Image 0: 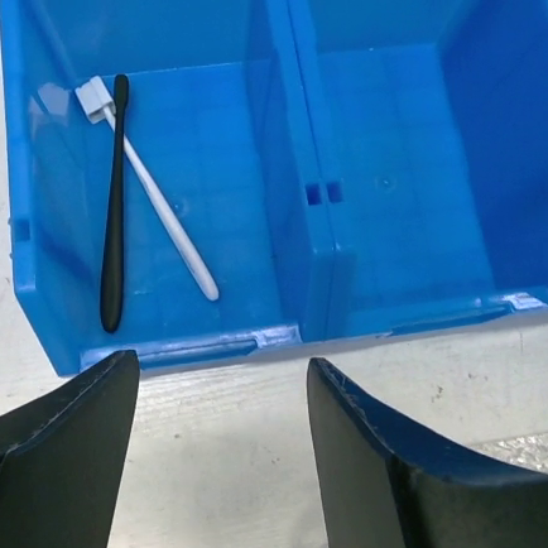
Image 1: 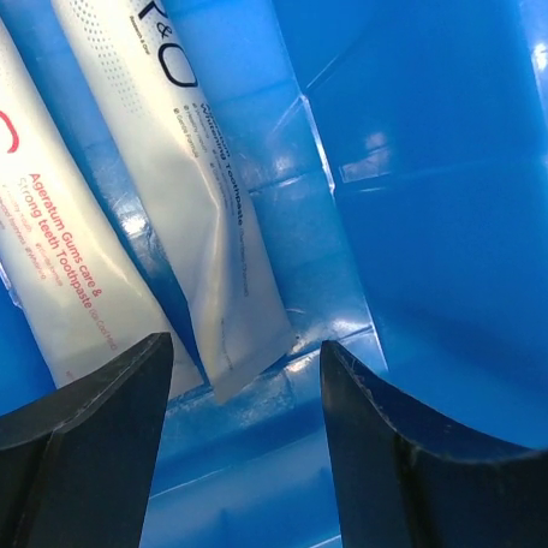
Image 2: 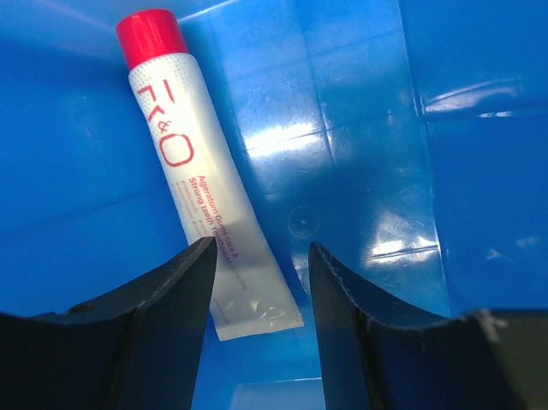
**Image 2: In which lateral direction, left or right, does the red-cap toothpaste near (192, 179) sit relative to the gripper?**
Left.

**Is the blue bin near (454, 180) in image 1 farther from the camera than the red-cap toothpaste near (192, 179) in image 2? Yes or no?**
No.

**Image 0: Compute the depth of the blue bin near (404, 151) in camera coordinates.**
~36.4 centimeters.

